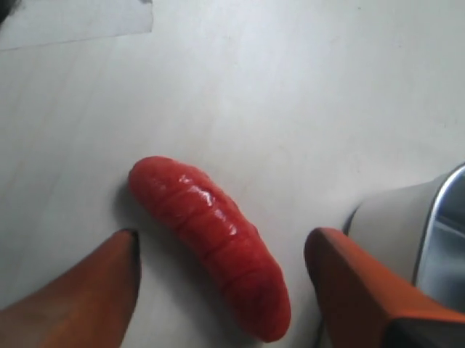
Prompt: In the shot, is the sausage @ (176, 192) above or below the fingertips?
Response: above

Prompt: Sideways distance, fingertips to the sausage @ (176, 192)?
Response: 2.1 centimetres left

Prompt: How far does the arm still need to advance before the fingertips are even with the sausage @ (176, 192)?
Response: 2.7 centimetres

